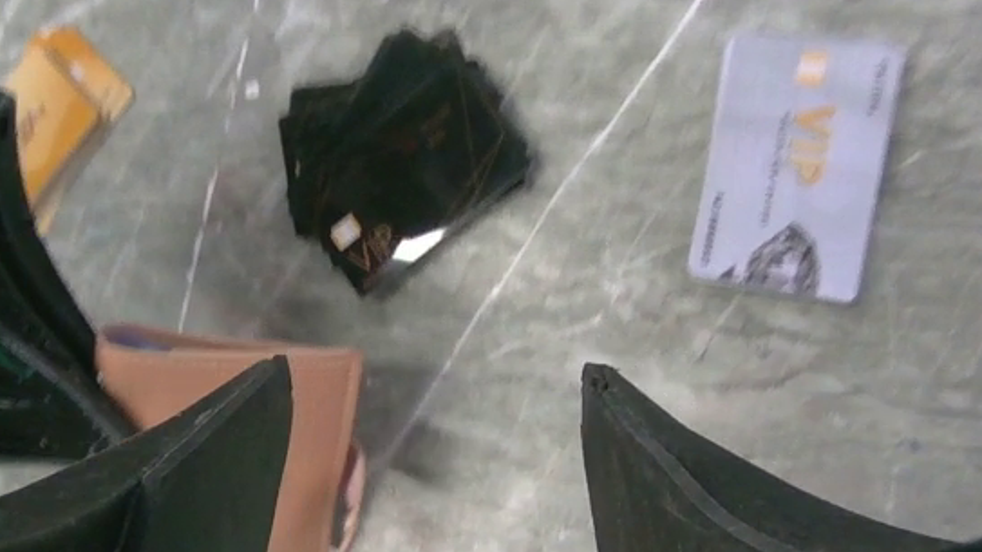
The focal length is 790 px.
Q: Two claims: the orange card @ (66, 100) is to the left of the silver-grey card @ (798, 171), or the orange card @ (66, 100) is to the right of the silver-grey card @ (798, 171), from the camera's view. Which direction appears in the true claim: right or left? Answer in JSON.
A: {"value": "left"}
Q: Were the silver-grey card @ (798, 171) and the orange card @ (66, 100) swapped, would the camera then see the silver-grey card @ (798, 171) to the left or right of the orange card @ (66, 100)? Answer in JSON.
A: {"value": "left"}
